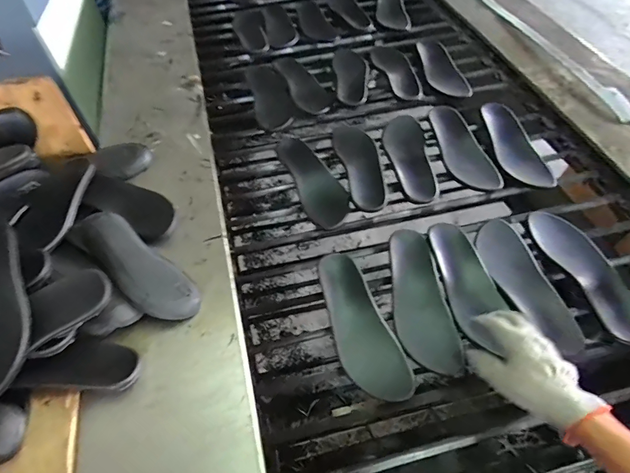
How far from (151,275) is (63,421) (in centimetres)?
22.8

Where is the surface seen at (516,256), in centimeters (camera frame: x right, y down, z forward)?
(34.1, 3.5, 68.8)

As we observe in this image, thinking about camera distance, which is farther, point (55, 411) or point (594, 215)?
point (594, 215)

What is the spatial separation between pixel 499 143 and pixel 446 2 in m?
0.573

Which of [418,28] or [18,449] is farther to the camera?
[418,28]

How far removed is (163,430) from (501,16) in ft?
4.077

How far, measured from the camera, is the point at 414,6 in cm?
120.2

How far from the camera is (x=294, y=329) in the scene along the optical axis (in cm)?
136.0

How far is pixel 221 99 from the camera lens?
3.383 feet

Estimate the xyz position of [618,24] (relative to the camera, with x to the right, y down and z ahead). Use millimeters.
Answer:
(1391, -977, 1895)

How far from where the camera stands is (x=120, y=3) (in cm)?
121.1

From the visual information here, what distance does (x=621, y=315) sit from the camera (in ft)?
2.173

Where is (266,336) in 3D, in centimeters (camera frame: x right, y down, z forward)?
(-17.6, 35.3, 135.5)

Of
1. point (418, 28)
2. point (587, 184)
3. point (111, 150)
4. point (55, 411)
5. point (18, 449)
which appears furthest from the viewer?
point (418, 28)

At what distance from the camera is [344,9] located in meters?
1.148

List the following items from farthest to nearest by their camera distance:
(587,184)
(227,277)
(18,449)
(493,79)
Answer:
1. (493,79)
2. (587,184)
3. (227,277)
4. (18,449)

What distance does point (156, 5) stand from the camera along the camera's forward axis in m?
1.205

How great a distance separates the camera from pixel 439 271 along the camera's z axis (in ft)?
2.183

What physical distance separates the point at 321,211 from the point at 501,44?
686 millimetres

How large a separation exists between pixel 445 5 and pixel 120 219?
1082mm

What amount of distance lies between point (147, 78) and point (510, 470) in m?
1.162

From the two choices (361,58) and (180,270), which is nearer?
(180,270)

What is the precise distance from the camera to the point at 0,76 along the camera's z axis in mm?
1017
